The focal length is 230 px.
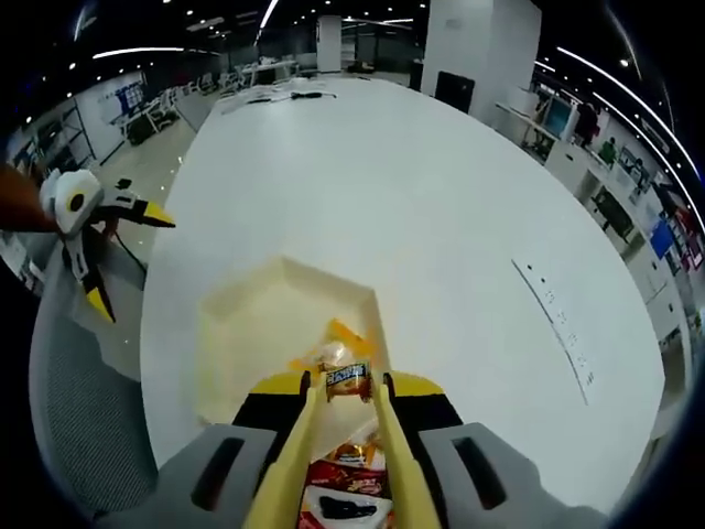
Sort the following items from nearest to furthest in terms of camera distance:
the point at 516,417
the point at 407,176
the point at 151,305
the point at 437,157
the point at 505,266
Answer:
1. the point at 516,417
2. the point at 151,305
3. the point at 505,266
4. the point at 407,176
5. the point at 437,157

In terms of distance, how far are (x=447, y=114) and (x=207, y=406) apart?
1.178 m

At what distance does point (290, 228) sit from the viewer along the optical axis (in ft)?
1.105

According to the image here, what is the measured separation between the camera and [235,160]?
18.63 inches

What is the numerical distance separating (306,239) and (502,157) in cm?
69.0

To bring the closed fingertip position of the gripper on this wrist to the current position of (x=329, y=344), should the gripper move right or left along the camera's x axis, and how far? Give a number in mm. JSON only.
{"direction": "left", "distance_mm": 29}

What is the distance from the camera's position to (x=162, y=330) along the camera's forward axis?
23.3cm

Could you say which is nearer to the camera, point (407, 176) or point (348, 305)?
point (348, 305)

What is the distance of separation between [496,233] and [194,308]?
0.488 meters

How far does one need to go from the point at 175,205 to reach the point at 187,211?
0.185 feet

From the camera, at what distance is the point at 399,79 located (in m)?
4.038

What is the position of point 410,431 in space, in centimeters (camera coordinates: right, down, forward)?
(2.0, 5.1, 5.9)

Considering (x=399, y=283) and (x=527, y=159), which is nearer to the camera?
(x=399, y=283)

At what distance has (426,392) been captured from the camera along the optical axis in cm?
8.0

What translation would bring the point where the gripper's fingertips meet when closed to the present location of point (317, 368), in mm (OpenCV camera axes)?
(-40, 39, 81)

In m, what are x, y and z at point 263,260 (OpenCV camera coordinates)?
(-0.114, -0.013, 0.302)

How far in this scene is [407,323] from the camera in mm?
256

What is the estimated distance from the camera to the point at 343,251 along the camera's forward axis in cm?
31.3

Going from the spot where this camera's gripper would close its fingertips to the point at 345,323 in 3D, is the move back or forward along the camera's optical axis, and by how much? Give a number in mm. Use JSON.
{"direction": "forward", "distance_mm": 119}

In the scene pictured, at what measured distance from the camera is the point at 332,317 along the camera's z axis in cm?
25.1

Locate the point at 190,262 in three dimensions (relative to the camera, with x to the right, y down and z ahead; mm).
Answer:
(-241, -12, 297)

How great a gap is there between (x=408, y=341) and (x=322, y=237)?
7.17 inches

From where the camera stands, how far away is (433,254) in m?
0.316

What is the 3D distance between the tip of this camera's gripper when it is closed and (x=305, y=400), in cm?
5.7

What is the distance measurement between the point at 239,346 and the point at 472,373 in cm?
26.2

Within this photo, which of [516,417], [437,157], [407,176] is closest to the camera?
[516,417]
